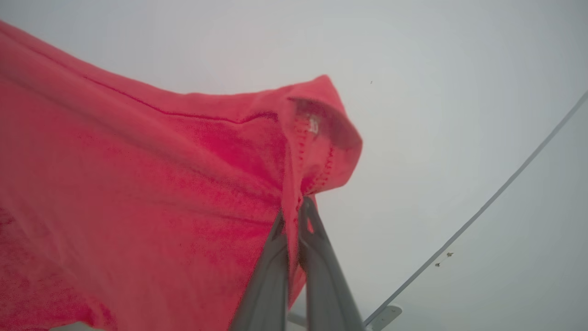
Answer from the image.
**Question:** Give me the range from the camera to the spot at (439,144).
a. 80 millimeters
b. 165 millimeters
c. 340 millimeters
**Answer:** c

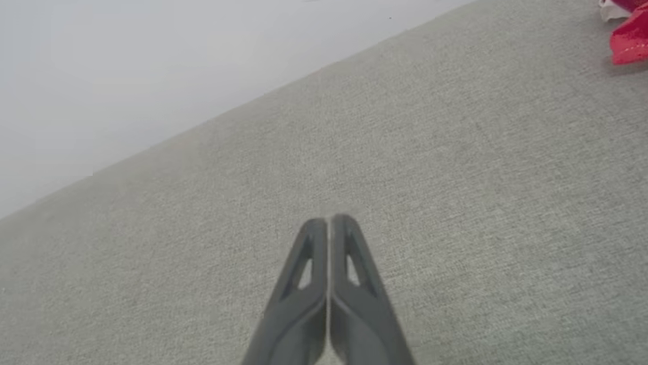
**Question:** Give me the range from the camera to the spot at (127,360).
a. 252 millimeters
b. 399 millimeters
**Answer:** a

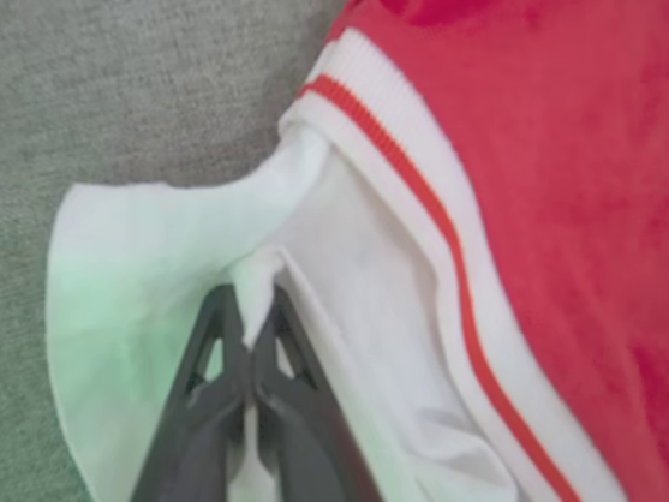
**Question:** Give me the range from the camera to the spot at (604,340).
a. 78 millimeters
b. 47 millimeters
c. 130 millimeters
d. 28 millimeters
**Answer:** c

